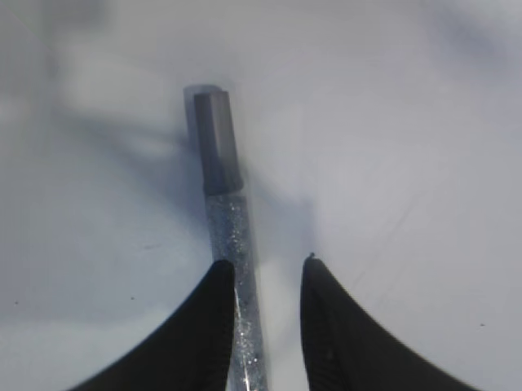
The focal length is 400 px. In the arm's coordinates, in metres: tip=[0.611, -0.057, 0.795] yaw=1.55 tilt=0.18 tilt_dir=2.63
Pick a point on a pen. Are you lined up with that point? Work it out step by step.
Pen: pixel (222, 221)
Where the gripper would land: (261, 253)
Error right in the picture ~ -0.014 m
Error up in the picture ~ 0.015 m
Picture right, in the arm's axes = (cos(yaw), sin(yaw)) = (cos(1.55), sin(1.55)) = (0.021, 1.000)
Picture up, in the arm's axes = (-sin(yaw), cos(yaw)) = (-1.000, 0.021)
Move = error right * picture right + error up * picture up = -0.014 * (0.021, 1.000) + 0.015 * (-1.000, 0.021) = (-0.015, -0.014) m
Goal = tip + move = (0.611, -0.057) + (-0.015, -0.014) = (0.596, -0.071) m
Distance to move = sqrt((-0.015)**2 + (-0.014)**2) = 0.021 m
Lined up (within 0.02 m)? 0.021 >= 0.02, so no
